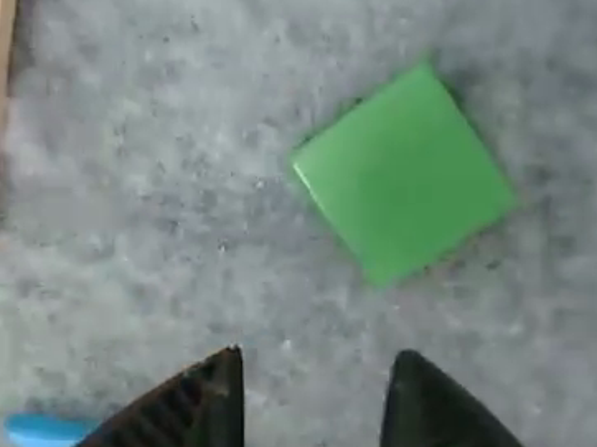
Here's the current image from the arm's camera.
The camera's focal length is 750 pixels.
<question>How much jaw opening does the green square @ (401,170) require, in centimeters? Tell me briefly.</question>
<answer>The green square @ (401,170) is roughly 3.5 cm across.</answer>
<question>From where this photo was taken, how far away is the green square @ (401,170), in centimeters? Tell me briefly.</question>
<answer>The range from the camera to the green square @ (401,170) is 15.5 cm.</answer>
